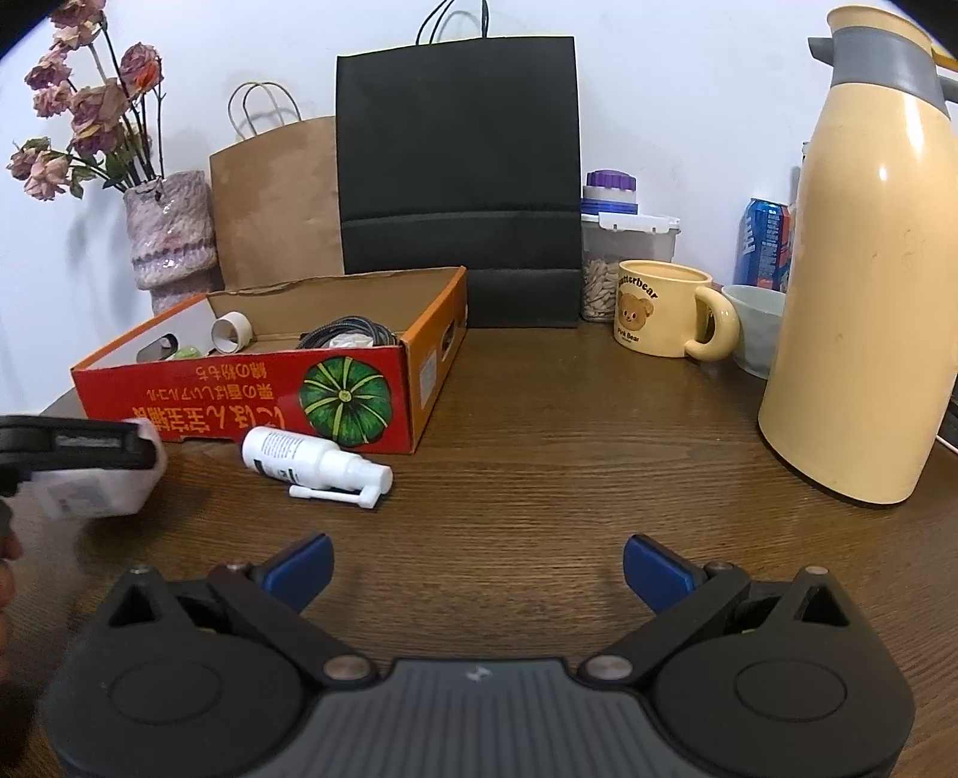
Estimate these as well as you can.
Of the yellow mug and the white spray bottle, the more remote from the camera is the yellow mug.
The true width of the white spray bottle is 3.3 centimetres.
As far as I can tell, the blue can is 46.1 centimetres from the camera.
The straight-line distance between the yellow mug located at <663, 301> and the blue can located at <763, 258> is 24.7 centimetres.
